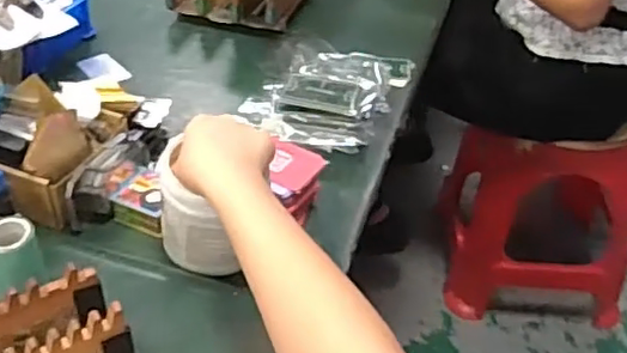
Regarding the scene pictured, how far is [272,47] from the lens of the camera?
0.95m

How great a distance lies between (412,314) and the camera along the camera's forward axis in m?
1.58

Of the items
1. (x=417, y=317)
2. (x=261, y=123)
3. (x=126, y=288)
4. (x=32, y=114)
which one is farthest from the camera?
(x=417, y=317)

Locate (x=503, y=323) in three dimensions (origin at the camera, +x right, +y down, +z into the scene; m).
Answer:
(0.401, 0.309, 1.562)

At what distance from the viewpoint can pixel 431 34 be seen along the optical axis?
3.398ft

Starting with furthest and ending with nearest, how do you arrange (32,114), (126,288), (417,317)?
(417,317) → (32,114) → (126,288)

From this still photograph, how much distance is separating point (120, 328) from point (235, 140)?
17.0cm

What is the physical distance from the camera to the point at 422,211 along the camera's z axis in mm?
1729

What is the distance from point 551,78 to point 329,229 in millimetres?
657

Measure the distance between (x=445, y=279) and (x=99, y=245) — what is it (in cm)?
103.6

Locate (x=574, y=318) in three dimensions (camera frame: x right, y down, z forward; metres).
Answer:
(0.555, 0.298, 1.573)

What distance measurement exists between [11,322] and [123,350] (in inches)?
3.17

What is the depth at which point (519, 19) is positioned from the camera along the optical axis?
1.24 m

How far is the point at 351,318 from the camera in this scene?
15.90 inches

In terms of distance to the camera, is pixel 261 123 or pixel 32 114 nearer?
pixel 32 114

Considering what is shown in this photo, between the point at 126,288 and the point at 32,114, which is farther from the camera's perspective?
the point at 32,114

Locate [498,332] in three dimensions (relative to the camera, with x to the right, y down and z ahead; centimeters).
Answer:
(38.5, 32.2, 154.3)

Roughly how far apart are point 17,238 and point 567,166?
1.07 meters

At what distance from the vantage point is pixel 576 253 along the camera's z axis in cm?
174.9

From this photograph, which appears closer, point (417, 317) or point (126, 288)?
point (126, 288)

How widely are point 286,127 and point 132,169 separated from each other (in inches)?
7.08

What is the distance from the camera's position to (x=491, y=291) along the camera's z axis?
1.54m

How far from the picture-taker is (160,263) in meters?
0.64
